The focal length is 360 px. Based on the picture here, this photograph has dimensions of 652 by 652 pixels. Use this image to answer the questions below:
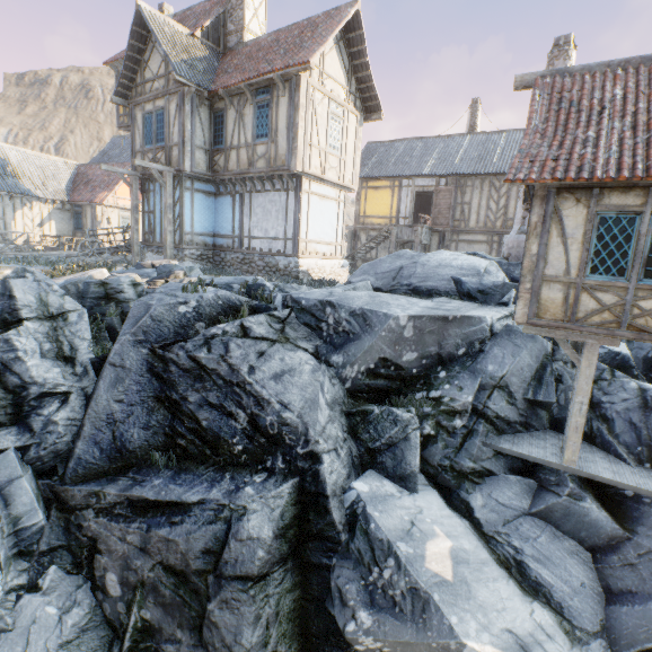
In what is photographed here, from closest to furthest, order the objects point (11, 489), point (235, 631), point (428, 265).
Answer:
1. point (235, 631)
2. point (11, 489)
3. point (428, 265)

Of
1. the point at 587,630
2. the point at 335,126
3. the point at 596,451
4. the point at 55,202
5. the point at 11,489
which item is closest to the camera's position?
the point at 11,489

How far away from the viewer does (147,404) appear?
779cm

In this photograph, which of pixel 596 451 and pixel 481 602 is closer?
pixel 481 602

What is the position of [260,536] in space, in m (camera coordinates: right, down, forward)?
(-1.14, 3.65, 6.47)

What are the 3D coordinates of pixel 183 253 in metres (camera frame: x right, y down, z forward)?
(-5.85, -3.02, 14.98)

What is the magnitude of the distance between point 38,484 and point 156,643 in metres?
3.58

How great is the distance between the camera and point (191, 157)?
46.1ft

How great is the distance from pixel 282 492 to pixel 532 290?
661 centimetres

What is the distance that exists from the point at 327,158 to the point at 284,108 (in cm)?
227

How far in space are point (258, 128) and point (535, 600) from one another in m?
15.5

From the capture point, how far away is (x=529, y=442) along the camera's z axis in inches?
350

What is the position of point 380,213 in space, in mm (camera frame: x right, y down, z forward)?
(3373, -6905, 21769)

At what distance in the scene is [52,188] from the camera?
23936 millimetres

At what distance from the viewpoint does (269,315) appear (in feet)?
27.2

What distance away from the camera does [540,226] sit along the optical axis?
24.5ft

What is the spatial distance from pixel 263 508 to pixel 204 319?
13.8ft

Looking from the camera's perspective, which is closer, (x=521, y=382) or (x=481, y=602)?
(x=481, y=602)

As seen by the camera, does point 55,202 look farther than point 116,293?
Yes

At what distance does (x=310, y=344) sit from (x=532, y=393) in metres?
5.85

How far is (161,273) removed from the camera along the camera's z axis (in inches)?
430

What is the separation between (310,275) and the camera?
13827mm

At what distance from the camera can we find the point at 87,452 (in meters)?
7.31
